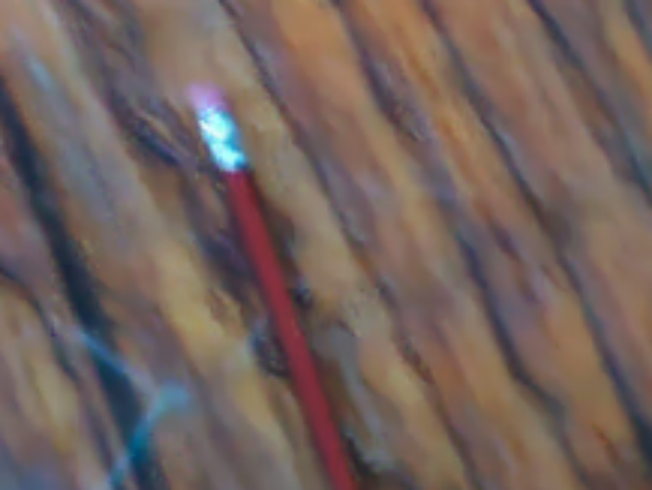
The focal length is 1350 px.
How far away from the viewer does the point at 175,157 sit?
0.328 m

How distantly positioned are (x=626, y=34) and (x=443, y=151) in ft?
0.173

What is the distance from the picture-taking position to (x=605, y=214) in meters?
0.323

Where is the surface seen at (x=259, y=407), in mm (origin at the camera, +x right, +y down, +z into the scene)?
(-16, 39, 326)

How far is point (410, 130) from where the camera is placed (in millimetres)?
326

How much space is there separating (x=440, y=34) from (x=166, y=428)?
0.377ft

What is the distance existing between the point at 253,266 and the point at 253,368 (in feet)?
0.080

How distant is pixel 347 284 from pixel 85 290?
0.062 metres

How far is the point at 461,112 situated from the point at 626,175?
43 millimetres

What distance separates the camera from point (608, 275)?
323 mm

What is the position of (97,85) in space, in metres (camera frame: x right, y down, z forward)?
(-0.055, -0.038, 0.329)

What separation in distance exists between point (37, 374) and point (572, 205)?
134 mm

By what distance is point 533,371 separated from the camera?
32.4cm

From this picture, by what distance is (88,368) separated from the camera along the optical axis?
0.328 metres

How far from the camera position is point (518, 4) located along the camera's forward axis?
0.325 m

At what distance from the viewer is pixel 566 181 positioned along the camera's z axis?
0.324 metres

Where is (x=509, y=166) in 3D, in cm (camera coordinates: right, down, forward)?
(4.4, -1.9, 32.5)

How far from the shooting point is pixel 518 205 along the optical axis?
32.4 centimetres
